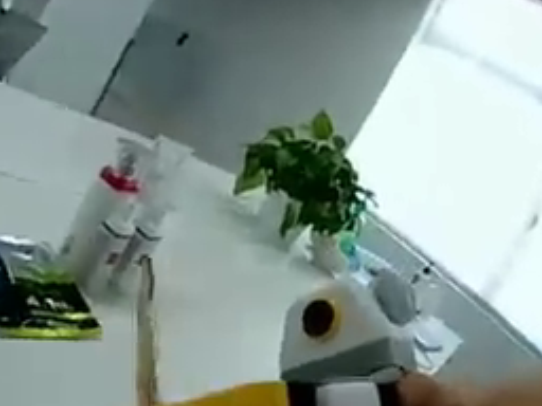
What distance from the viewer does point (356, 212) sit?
1286mm

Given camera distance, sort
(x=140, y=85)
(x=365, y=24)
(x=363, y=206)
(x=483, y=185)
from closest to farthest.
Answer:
(x=363, y=206) → (x=483, y=185) → (x=365, y=24) → (x=140, y=85)

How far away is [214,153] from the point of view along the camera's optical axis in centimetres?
318.7

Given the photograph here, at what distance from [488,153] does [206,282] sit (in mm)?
2215

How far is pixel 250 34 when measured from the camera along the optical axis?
3240 millimetres

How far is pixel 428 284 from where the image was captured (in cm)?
162.3

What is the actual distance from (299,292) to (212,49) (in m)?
2.83

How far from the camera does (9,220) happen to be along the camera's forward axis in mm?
470

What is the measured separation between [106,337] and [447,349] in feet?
4.27

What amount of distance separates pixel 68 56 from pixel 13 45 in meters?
0.94

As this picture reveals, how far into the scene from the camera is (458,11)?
2.57 m

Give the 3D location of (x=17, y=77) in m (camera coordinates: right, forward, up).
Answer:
(-1.630, 2.529, 0.862)

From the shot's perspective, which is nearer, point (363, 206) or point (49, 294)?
point (49, 294)

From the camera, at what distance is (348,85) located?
283.6cm

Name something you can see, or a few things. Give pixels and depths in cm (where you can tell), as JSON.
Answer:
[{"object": "bottles", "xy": [117, 214], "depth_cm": 44.2}, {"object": "green-black packet", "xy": [24, 292], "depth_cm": 37.0}, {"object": "gold sachet", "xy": [145, 335]}]

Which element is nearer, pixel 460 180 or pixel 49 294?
pixel 49 294

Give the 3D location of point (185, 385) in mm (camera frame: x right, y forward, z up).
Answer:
(-79, 421, -186)

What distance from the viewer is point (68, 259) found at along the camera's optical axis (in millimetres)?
448
